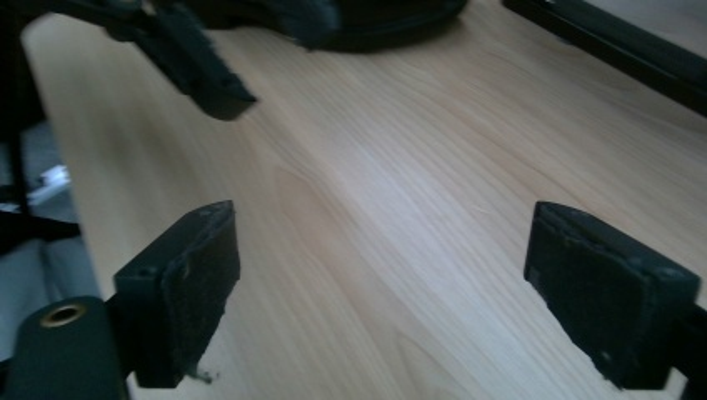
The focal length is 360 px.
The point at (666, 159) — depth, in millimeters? roughly 212 mm
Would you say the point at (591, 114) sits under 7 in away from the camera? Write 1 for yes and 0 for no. 0
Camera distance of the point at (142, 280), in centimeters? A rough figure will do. roughly 6 cm
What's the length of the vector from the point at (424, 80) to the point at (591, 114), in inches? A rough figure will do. roughly 4 in
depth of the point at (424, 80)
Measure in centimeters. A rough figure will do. roughly 26 cm
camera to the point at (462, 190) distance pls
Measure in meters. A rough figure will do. roughly 0.22 m
